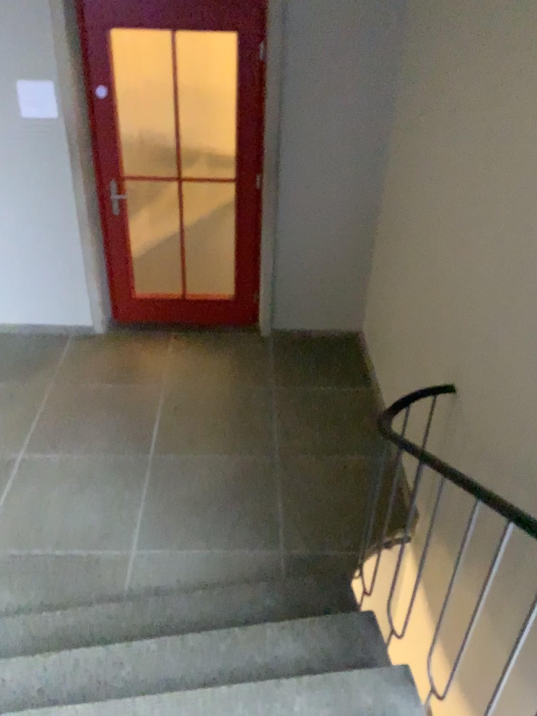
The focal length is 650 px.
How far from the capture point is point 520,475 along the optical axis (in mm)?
2125

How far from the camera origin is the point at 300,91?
12.8 feet

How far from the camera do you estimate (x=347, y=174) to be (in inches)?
165

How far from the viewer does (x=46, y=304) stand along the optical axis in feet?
15.2

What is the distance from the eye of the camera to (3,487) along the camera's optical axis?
3459 millimetres

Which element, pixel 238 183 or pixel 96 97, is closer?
pixel 96 97

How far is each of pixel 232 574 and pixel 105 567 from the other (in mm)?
604

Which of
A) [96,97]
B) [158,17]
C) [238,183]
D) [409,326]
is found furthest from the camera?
[238,183]

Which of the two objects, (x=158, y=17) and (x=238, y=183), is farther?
(x=238, y=183)

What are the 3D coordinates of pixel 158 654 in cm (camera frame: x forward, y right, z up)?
(239, -41, -110)

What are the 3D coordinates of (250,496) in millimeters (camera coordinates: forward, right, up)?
(3494, -94, -751)

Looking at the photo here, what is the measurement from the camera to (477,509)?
236 cm

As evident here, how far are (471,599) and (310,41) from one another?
3076mm

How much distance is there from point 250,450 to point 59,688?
5.86ft

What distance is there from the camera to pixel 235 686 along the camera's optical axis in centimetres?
218

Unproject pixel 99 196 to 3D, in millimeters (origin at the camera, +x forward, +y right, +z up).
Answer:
(4338, -1131, 1079)

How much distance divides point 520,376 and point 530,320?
7.5 inches

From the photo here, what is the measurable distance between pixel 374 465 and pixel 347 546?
57cm

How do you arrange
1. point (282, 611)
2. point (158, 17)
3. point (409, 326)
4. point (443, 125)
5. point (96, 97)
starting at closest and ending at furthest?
point (282, 611), point (443, 125), point (409, 326), point (158, 17), point (96, 97)

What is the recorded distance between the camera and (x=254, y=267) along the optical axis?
183 inches

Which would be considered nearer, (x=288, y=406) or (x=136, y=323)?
(x=288, y=406)

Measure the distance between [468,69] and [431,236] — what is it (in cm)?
78

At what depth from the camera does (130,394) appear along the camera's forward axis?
4.21 m
